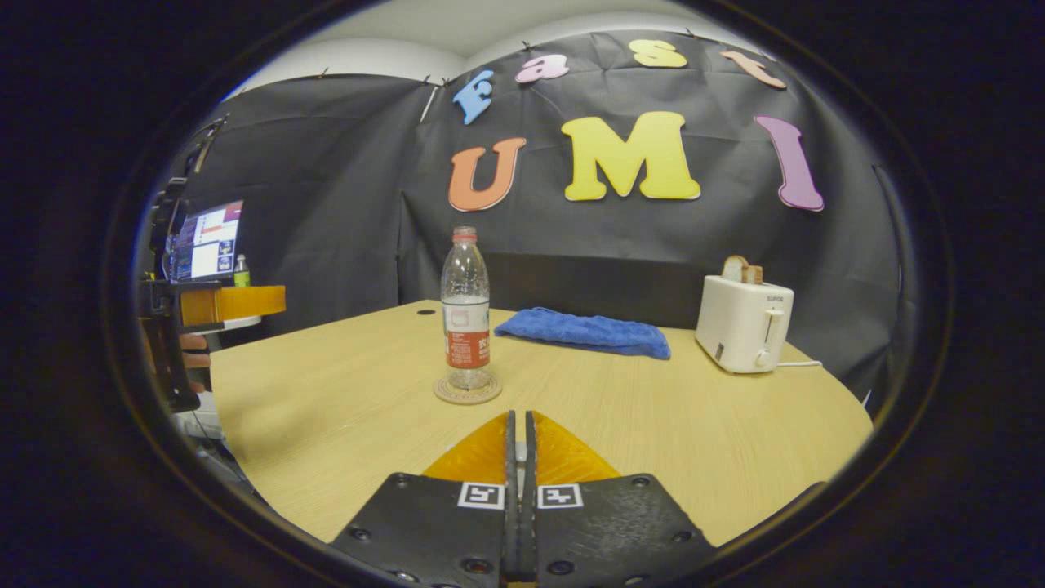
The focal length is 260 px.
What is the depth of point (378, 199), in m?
0.890
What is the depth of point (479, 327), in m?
0.295
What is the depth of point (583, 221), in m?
0.650
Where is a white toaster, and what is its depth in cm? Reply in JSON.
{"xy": [745, 309], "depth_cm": 29.9}
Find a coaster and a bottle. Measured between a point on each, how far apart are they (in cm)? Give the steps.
Coaster: at (459, 397), depth ≈ 29.7 cm
Bottle: at (466, 280), depth ≈ 27.4 cm
Offset across the image ≈ 16.3 cm
Depth offset = 29.7 - 27.4 = 2.3 cm
Distance = sqrt(offset across the image^2 + depth offset^2) = sqrt(16.3^2 + 2.3^2) = 16.5 cm
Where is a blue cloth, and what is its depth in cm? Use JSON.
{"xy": [597, 333], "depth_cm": 51.1}
